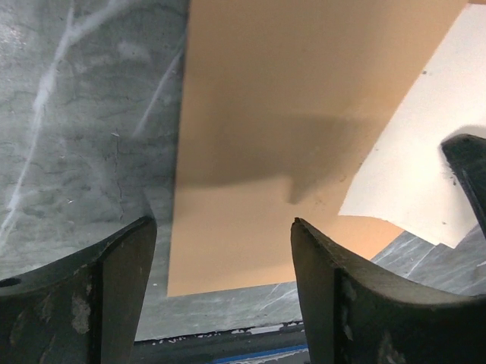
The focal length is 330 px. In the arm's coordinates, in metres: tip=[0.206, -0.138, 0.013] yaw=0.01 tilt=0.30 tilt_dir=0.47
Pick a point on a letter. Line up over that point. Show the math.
Letter: pixel (445, 137)
Spot straight below the gripper: (217, 208)
Error right in the image: about 0.106 m
Error up in the image: about 0.028 m
Image right, in the arm's axes = (cos(yaw), sin(yaw)) = (cos(0.01), sin(0.01)) = (1.000, 0.010)
Image up, in the arm's axes = (-sin(yaw), cos(yaw)) = (-0.010, 1.000)
Move = error right * image right + error up * image up = 0.106 * (1.000, 0.010) + 0.028 * (-0.010, 1.000) = (0.106, 0.029) m
Goal = tip + move = (0.206, -0.138) + (0.106, 0.029) = (0.312, -0.109) m
Distance to move = sqrt(0.106^2 + 0.029^2) = 0.110 m
Lined up before moving (within 0.02 m)? 0.110 >= 0.02, so no
